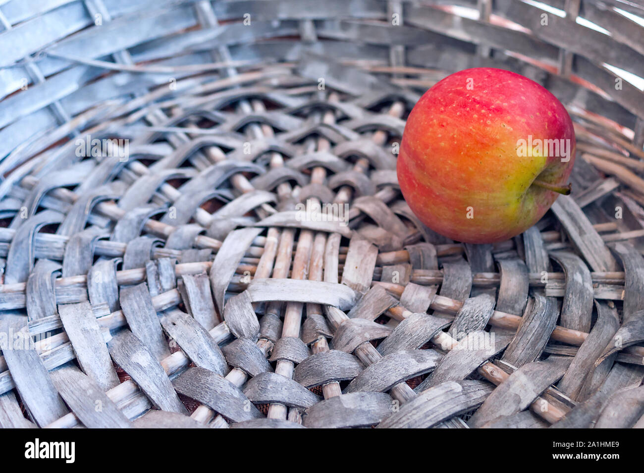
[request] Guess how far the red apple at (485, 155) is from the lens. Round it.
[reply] 32 cm.
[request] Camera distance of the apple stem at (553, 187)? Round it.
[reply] 32 cm.
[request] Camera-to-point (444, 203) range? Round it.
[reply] 33 cm.
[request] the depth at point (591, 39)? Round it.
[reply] 37 cm.
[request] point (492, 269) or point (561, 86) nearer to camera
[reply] Point (492, 269).
